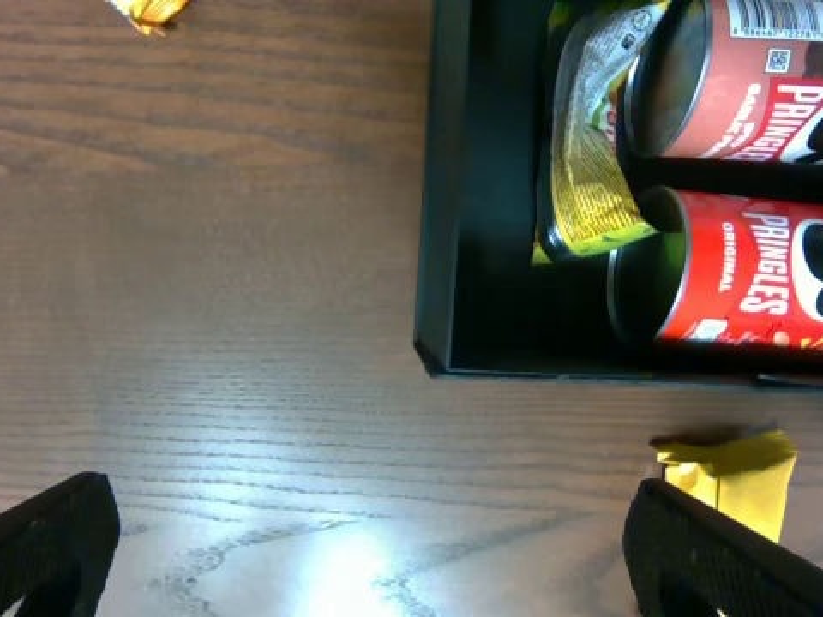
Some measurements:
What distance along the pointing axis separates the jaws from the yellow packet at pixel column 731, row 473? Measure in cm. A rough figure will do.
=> Around 13 centimetres to go.
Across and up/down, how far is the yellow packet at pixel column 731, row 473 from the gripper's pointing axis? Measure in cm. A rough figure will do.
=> It's 17 centimetres right and 11 centimetres down.
